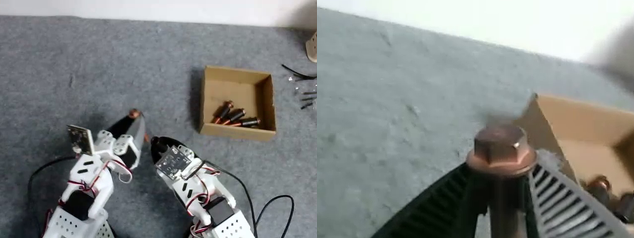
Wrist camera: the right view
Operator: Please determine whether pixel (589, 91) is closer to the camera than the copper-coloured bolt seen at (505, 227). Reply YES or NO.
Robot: NO
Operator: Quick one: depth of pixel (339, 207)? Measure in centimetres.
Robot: 24.0
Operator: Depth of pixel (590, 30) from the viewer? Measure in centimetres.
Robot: 55.6
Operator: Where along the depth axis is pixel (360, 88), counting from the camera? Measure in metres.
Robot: 0.337
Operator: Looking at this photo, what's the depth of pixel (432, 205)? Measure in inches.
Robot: 4.1
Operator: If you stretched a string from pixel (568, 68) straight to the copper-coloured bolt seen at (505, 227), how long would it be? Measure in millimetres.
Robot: 461
